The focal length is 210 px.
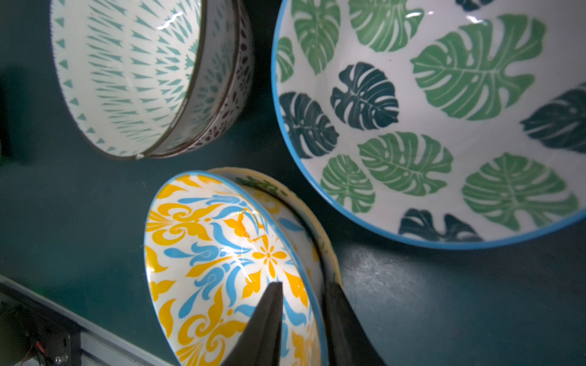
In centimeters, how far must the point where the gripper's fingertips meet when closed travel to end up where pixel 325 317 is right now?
1.5

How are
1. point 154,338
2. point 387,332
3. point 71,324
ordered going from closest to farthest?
point 387,332 → point 154,338 → point 71,324

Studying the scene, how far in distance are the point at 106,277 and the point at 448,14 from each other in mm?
359

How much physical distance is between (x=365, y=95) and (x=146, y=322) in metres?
0.29

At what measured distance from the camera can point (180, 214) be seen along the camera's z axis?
12.6 centimetres

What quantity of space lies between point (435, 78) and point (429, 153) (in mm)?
37

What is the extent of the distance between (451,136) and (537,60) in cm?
3.9

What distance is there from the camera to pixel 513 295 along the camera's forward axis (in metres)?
0.12

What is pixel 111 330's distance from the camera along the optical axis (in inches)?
9.15

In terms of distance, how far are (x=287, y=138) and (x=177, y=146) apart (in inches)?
2.61

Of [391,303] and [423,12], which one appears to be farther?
[391,303]

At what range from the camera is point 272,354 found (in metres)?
0.07

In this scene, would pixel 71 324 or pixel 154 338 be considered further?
pixel 71 324

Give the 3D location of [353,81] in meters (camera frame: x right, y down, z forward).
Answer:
(0.033, -0.053, 0.117)

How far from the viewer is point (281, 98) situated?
90 millimetres

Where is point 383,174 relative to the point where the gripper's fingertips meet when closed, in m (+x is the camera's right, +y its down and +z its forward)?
(0.041, -0.054, 0.012)

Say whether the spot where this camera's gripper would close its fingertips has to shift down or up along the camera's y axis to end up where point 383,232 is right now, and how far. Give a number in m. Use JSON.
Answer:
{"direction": "up", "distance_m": 0.032}

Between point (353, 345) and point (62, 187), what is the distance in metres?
0.34

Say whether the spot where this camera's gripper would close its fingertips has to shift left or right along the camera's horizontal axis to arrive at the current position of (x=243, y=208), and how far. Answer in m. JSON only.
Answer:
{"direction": "left", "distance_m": 0.039}

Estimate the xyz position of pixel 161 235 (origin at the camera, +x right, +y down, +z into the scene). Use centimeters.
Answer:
(-8.3, 3.2, 12.8)

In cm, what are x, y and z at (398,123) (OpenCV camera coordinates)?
(5.8, -3.0, 11.5)

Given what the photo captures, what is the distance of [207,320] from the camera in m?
0.14

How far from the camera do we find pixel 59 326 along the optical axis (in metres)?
0.25

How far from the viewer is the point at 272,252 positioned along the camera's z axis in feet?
0.47

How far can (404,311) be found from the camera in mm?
141

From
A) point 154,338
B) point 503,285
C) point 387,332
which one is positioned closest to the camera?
point 503,285
